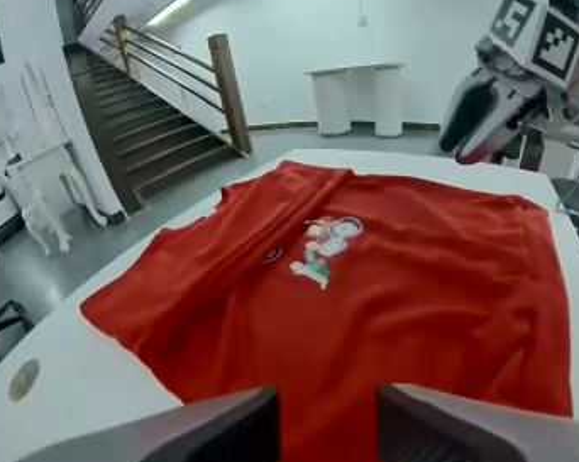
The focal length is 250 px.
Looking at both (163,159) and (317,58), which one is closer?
(163,159)

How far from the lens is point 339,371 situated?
0.483 ft

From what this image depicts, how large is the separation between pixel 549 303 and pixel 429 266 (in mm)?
111

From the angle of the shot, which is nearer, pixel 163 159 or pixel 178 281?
pixel 178 281

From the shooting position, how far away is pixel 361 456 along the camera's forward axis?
0.331ft

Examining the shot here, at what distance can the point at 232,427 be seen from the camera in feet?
0.20

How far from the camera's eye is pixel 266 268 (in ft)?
0.86

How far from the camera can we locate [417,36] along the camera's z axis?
7.225ft

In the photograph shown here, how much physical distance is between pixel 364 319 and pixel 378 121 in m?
2.83

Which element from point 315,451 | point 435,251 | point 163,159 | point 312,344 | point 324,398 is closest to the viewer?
point 315,451

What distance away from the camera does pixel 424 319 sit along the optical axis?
16.5 centimetres

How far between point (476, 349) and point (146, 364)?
0.836 ft

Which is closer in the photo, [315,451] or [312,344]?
[315,451]

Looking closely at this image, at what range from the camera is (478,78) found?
235 mm

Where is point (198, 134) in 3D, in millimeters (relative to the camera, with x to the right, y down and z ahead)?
(-1055, -1125, 2900)

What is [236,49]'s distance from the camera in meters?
3.57

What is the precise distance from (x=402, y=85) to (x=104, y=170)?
299.8 centimetres

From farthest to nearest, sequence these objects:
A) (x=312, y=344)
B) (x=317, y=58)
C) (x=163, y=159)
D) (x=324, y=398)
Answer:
(x=317, y=58) → (x=163, y=159) → (x=312, y=344) → (x=324, y=398)

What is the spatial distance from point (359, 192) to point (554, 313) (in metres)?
0.28

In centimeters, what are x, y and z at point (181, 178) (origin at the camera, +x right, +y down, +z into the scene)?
(-104.1, -51.8, 244.3)

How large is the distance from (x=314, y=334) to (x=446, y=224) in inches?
7.59

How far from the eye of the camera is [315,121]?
3484mm

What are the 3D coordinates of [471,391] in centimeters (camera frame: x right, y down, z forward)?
(11.2, 9.9, 11.4)
